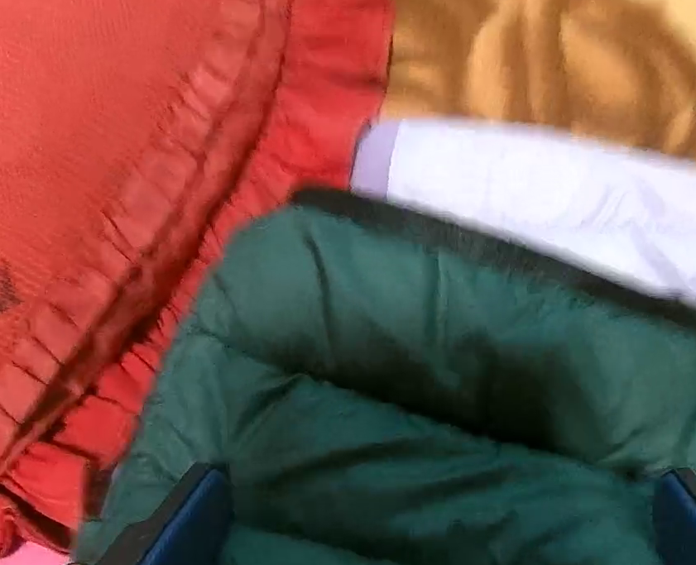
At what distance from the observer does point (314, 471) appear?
4.53 inches

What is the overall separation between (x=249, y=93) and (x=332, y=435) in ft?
0.437

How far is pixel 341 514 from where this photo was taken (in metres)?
0.110

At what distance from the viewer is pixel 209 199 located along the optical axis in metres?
0.178

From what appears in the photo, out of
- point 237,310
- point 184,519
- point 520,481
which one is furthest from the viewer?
point 237,310

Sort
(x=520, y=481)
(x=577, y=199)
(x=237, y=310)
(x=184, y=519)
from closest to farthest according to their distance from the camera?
(x=184, y=519) → (x=520, y=481) → (x=237, y=310) → (x=577, y=199)

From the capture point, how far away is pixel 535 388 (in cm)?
12.5

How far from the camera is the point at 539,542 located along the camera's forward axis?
0.100 meters

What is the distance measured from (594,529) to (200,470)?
0.091 meters

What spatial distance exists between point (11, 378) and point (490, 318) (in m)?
0.154

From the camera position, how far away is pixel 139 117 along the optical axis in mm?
164

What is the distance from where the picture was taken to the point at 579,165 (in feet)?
0.624

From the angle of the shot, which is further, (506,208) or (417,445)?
(506,208)

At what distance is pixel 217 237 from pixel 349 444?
0.100 m

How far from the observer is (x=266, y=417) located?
0.124 m

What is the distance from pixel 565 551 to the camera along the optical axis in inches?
3.79

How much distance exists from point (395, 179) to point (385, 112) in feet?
0.137

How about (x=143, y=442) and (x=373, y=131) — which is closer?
(x=143, y=442)

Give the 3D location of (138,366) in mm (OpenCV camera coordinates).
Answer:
(-78, 28, 176)

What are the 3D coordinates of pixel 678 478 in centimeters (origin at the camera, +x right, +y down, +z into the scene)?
(6.9, 4.1, 8.6)

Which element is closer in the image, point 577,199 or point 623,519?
point 623,519

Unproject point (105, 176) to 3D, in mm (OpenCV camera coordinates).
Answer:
(-84, -37, 158)

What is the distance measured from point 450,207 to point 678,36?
158 mm
